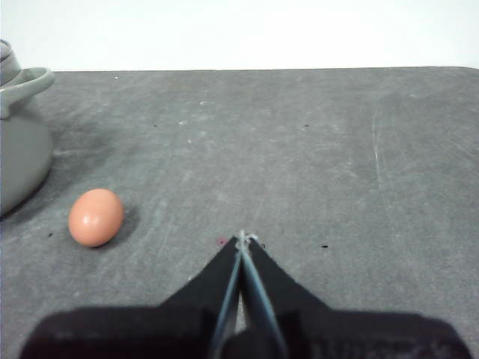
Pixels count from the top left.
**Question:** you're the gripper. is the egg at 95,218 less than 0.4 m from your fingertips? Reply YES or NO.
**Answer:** YES

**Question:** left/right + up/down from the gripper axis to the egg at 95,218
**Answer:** left: 0.123 m, then down: 0.059 m

